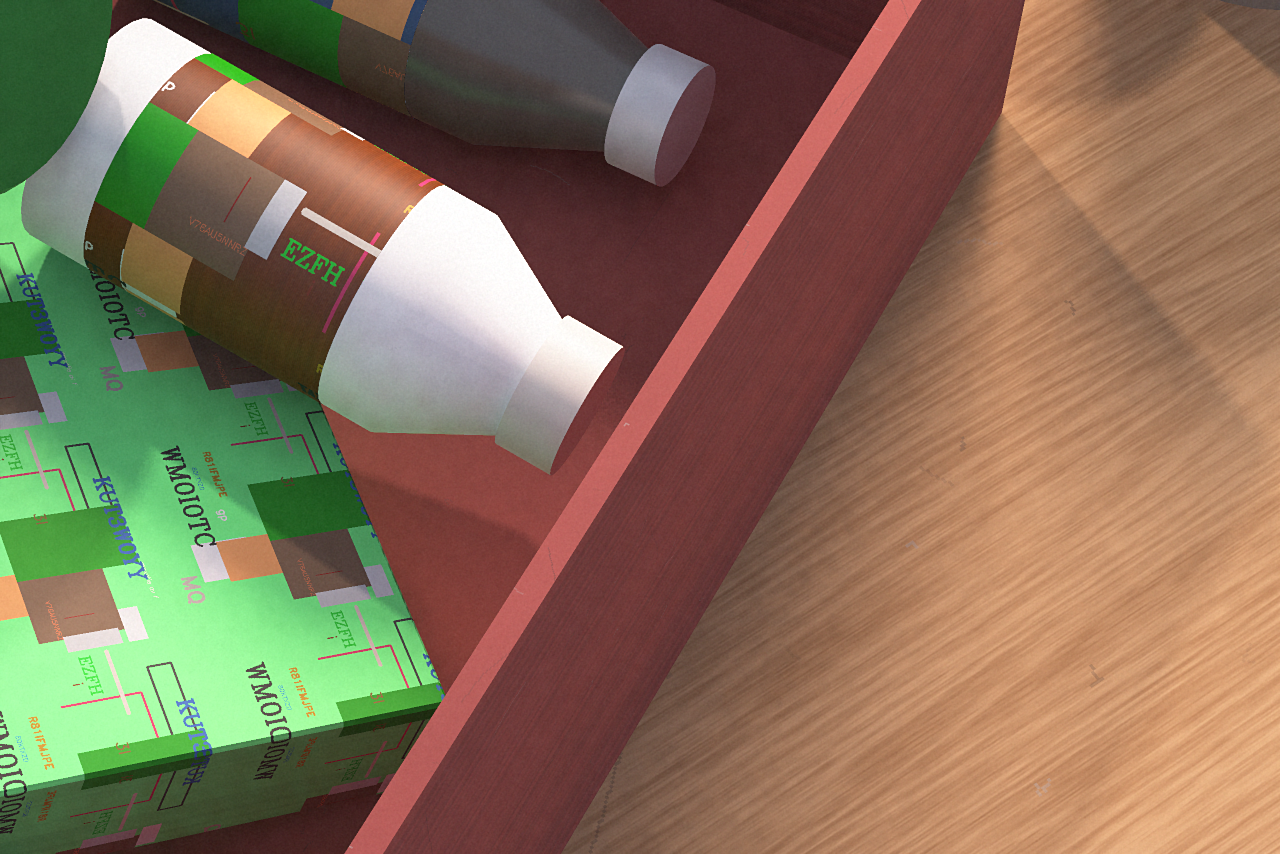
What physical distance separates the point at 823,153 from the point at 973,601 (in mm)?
130

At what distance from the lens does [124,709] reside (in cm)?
51.5

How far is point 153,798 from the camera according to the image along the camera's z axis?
1.713 feet

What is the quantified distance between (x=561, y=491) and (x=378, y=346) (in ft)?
0.273

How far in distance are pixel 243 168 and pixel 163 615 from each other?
0.089 metres

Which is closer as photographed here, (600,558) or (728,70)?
(600,558)

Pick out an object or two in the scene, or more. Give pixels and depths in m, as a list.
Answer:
- bottle [313,254]: 0.534 m

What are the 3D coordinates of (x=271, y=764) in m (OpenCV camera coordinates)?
(-0.072, 0.066, 0.531)

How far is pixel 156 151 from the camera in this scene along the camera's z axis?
0.538 meters

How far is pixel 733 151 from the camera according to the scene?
0.652m

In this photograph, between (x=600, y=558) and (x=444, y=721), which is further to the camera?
(x=600, y=558)

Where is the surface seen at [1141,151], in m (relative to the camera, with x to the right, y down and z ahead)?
(0.121, -0.066, 0.658)

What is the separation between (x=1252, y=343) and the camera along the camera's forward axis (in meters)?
0.630

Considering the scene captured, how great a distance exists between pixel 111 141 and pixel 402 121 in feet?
0.418

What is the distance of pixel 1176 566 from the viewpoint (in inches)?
23.62

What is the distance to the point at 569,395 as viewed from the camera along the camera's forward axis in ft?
1.770

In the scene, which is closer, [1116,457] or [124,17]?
[1116,457]

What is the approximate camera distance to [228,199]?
53.6cm
